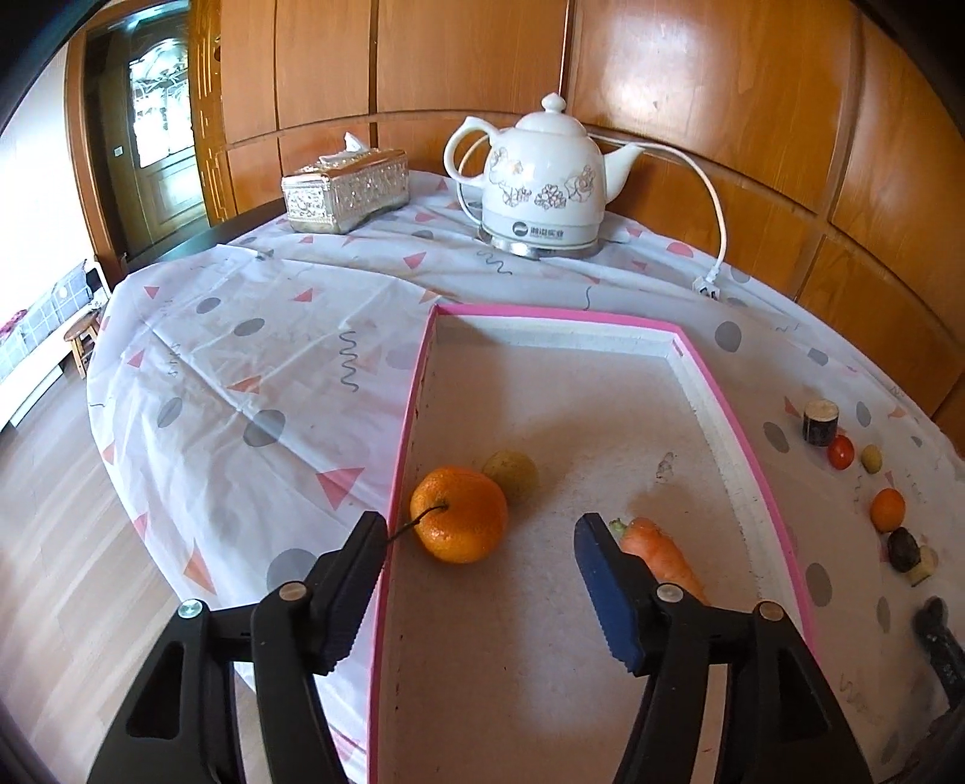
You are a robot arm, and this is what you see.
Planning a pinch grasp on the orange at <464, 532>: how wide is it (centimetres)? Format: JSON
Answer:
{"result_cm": 3.9}
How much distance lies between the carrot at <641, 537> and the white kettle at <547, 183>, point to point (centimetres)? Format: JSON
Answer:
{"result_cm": 34.6}
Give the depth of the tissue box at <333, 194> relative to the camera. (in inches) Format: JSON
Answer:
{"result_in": 15.4}
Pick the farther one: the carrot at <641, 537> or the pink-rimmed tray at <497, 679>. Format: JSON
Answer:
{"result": "carrot"}
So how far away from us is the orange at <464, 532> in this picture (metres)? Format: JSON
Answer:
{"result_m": 0.137}
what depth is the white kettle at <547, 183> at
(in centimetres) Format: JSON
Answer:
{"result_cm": 32.4}
